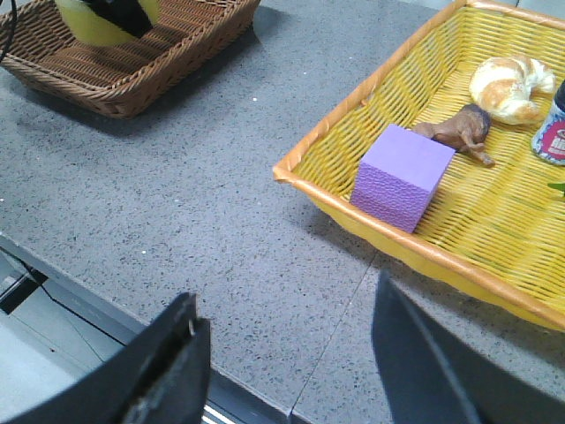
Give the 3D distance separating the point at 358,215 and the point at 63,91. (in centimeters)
Just about 33.2 centimeters.
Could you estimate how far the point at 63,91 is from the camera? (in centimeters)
About 44.7 centimeters from the camera.
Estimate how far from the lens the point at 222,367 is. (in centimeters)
Looks like 31.5 centimeters.
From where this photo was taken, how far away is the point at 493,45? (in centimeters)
That's 53.2 centimeters.
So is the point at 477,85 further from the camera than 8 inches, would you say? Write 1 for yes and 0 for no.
1
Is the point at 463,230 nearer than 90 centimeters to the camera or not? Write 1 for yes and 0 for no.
1
